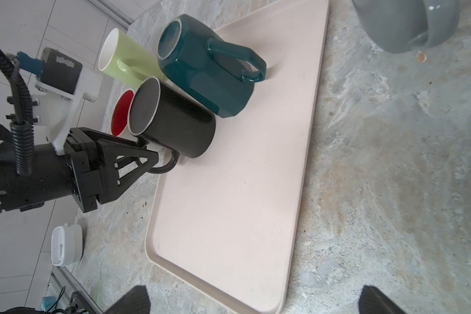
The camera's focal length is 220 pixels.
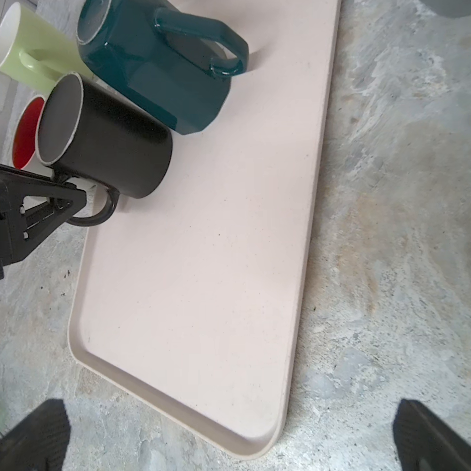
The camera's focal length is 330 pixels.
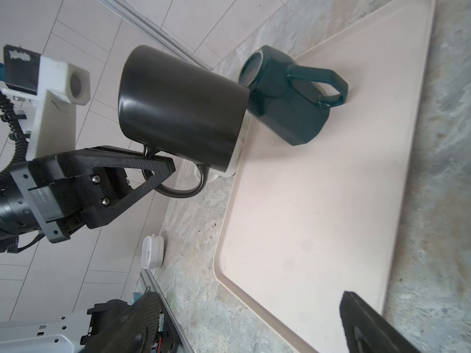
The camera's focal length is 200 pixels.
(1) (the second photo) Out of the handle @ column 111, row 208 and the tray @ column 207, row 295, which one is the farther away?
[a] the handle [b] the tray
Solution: a
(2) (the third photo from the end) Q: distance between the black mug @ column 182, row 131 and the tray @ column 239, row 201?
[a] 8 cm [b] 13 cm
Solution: b
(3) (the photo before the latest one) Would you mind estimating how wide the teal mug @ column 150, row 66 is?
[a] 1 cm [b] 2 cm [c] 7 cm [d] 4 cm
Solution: c
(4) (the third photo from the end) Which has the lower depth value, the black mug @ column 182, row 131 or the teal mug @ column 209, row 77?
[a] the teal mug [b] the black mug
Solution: a
